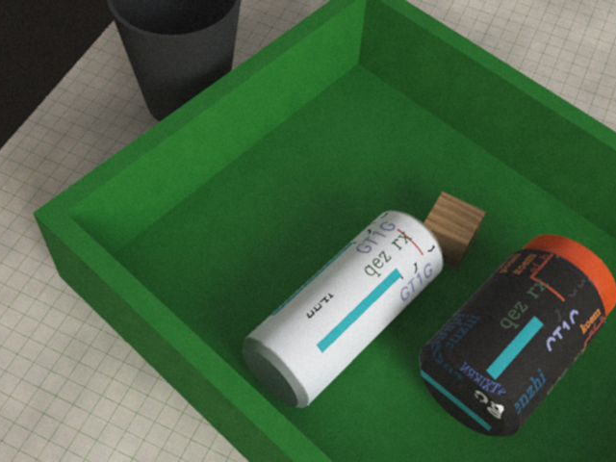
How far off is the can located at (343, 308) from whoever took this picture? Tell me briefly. Close to 47 cm.
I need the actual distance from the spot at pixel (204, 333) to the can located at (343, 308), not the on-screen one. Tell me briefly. Roughly 10 cm in a straight line.
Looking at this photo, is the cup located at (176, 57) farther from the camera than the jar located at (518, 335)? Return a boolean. True
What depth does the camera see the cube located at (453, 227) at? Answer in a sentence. I'd estimate 53 cm.
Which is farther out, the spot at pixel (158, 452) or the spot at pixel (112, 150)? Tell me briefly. Looks like the spot at pixel (112, 150).
